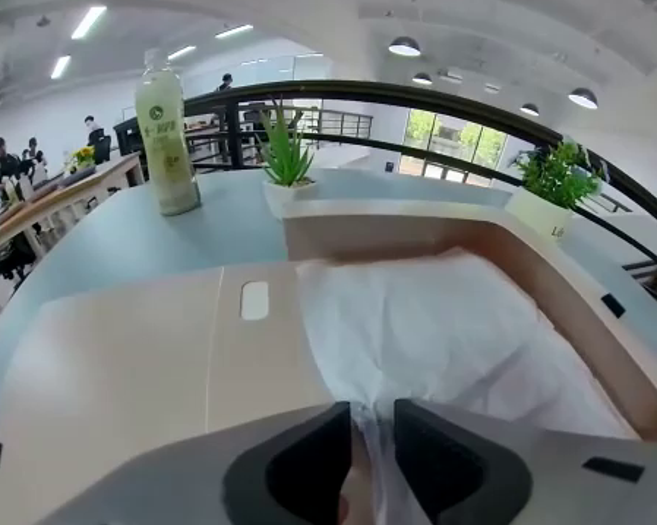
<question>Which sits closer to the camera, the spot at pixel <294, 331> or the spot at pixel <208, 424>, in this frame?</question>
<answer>spot at pixel <208, 424></answer>
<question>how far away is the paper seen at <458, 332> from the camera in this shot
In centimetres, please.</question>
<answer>11.2</answer>
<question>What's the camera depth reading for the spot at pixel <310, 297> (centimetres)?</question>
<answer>16.1</answer>
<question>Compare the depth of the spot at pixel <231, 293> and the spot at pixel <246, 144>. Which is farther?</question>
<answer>spot at pixel <246, 144></answer>
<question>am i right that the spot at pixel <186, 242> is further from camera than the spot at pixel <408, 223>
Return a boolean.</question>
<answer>True</answer>
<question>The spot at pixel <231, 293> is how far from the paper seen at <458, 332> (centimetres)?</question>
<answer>16.7</answer>
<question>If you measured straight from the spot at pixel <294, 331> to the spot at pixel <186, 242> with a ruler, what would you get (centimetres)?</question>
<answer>18.5</answer>
